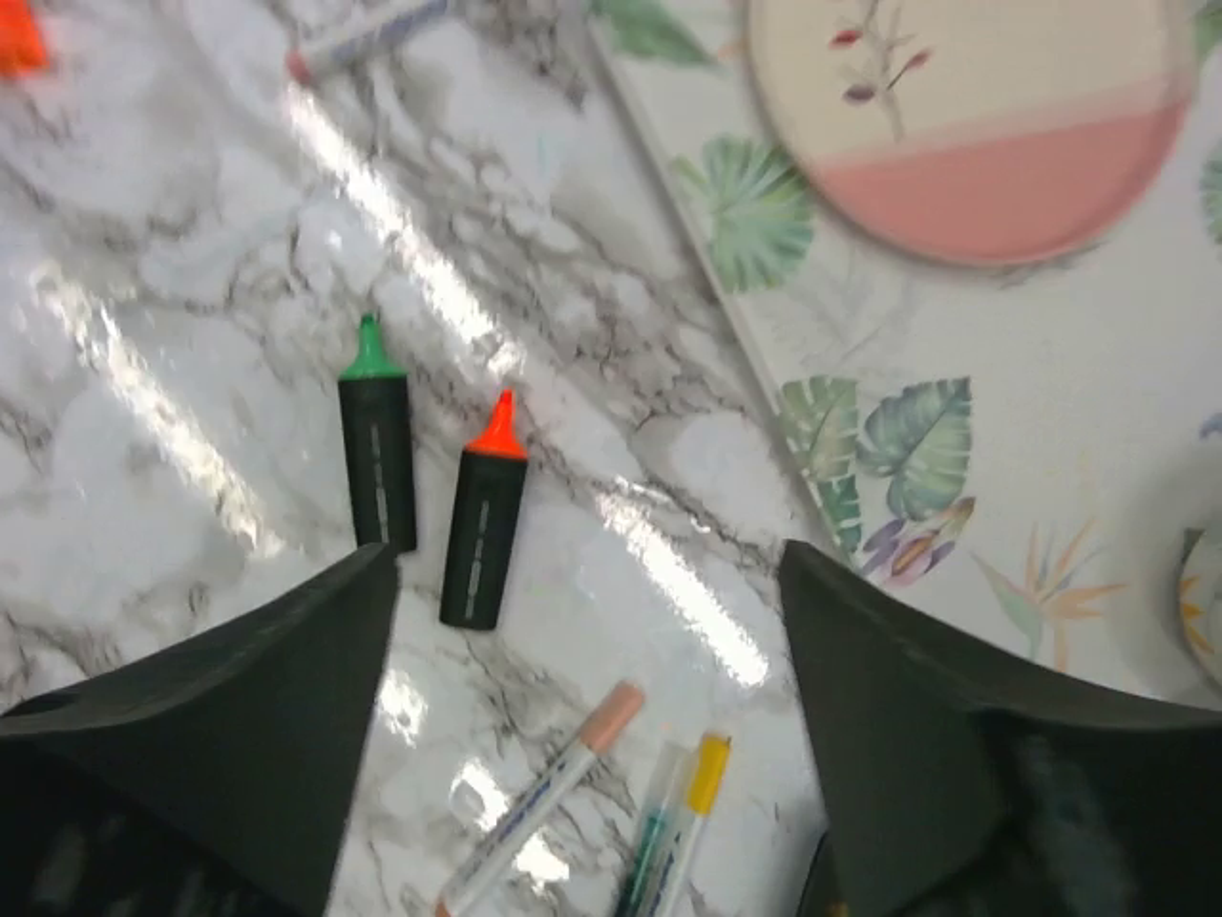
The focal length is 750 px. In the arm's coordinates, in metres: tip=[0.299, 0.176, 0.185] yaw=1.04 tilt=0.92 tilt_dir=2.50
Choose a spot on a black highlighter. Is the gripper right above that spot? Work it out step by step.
Black highlighter: pixel (489, 488)
Spot straight below the gripper: (547, 526)
Gap right in the picture ~ -0.024 m
Gap up in the picture ~ 0.016 m
Picture right, in the arm's axes = (cos(yaw), sin(yaw)) = (cos(1.04), sin(1.04)) = (0.506, 0.862)
Picture up, in the arm's axes = (-sin(yaw), cos(yaw)) = (-0.862, 0.506)
Move = gap right * picture right + gap up * picture up = -0.024 * (0.506, 0.862) + 0.016 * (-0.862, 0.506) = (-0.026, -0.013) m
Target = tip + move = (0.299, 0.176) + (-0.026, -0.013) = (0.273, 0.163) m
Length of the move = sqrt((-0.026)**2 + (-0.013)**2) = 0.029 m
Lined up (within 0.02 m)? 0.029 >= 0.02, so no
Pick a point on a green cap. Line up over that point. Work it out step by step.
Green cap: pixel (371, 363)
Spot straight below the gripper: (547, 526)
Gap right in the picture ~ -0.070 m
Gap up in the picture ~ 0.067 m
Picture right, in the arm's axes = (cos(yaw), sin(yaw)) = (cos(1.04), sin(1.04)) = (0.506, 0.862)
Picture up, in the arm's axes = (-sin(yaw), cos(yaw)) = (-0.862, 0.506)
Move = gap right * picture right + gap up * picture up = -0.070 * (0.506, 0.862) + 0.067 * (-0.862, 0.506) = (-0.093, -0.026) m
Target = tip + move = (0.299, 0.176) + (-0.093, -0.026) = (0.206, 0.150) m
Length of the move = sqrt((-0.093)**2 + (-0.026)**2) = 0.097 m
Lined up before moving (within 0.02 m)? 0.097 >= 0.02, so no
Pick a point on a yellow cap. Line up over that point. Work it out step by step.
Yellow cap: pixel (715, 746)
Spot straight below the gripper: (547, 526)
Gap right in the picture ~ 0.071 m
Gap up in the picture ~ -0.097 m
Picture right, in the arm's axes = (cos(yaw), sin(yaw)) = (cos(1.04), sin(1.04)) = (0.506, 0.862)
Picture up, in the arm's axes = (-sin(yaw), cos(yaw)) = (-0.862, 0.506)
Move = gap right * picture right + gap up * picture up = 0.071 * (0.506, 0.862) + (-0.097) * (-0.862, 0.506) = (0.120, 0.012) m
Target = tip + move = (0.299, 0.176) + (0.120, 0.012) = (0.419, 0.188) m
Length of the move = sqrt(0.120**2 + 0.012**2) = 0.121 m
Lined up before moving (within 0.02 m)? 0.121 >= 0.02, so no
